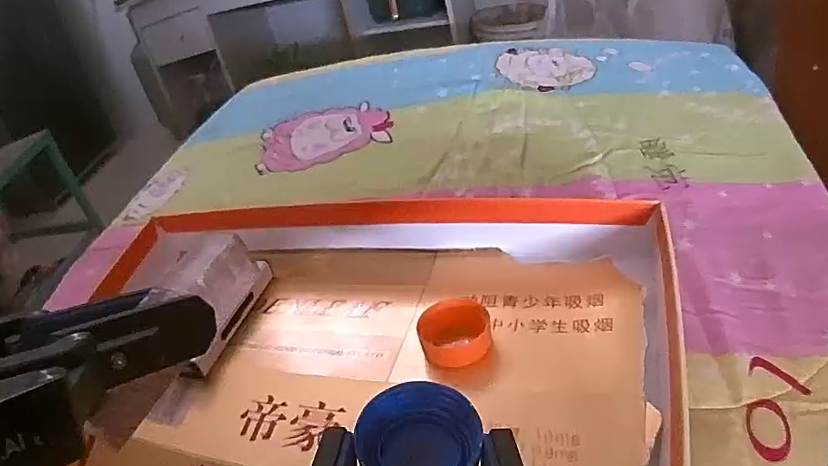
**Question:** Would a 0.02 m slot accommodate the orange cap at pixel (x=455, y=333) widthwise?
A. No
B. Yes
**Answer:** A

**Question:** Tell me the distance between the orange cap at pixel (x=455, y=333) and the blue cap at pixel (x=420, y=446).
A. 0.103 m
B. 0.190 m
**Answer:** A

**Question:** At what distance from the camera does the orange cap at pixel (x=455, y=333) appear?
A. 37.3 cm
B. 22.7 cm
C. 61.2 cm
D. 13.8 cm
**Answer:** B

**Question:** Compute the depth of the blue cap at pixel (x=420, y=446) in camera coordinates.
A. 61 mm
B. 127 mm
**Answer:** B

